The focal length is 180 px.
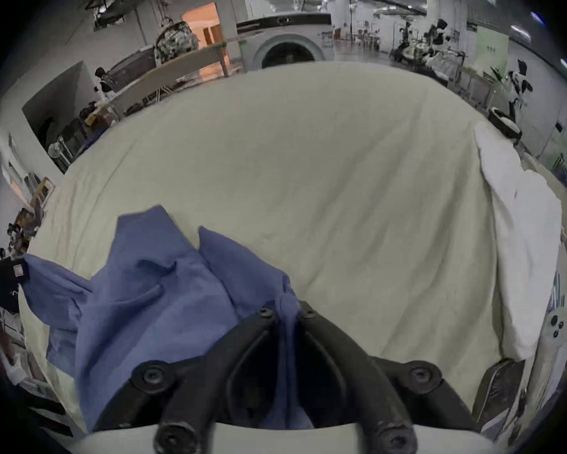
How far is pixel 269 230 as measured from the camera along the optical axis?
0.521ft

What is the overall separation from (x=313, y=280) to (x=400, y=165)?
161 mm

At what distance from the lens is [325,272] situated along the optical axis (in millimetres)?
134

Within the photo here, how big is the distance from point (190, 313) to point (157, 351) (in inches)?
2.47

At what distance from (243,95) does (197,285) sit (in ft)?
1.288

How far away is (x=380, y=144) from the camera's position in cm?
19.4

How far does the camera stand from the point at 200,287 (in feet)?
0.570

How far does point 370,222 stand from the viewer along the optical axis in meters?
0.147

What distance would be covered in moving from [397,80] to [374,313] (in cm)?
60.1

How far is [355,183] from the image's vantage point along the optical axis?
17.0 centimetres

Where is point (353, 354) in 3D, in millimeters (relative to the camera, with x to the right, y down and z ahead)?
(44, 83, 94)

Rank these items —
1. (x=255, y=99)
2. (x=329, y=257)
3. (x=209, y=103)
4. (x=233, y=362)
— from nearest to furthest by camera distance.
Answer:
(x=233, y=362) < (x=329, y=257) < (x=255, y=99) < (x=209, y=103)

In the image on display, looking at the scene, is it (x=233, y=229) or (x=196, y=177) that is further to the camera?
(x=196, y=177)

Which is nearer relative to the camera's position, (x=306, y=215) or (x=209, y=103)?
(x=306, y=215)

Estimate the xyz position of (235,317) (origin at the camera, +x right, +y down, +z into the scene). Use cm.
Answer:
(-4.6, 8.7, 15.8)

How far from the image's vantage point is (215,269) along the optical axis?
0.618 ft

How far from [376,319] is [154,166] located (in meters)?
0.358

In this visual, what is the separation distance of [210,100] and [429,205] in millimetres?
507

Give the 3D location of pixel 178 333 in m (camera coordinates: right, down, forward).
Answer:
(-0.107, 0.109, 0.148)

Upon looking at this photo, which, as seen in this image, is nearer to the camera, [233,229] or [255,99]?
[233,229]

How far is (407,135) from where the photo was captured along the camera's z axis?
0.200 m

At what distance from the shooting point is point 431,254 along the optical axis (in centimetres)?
12.2

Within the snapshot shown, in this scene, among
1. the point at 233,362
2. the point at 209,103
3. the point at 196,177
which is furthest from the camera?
the point at 209,103
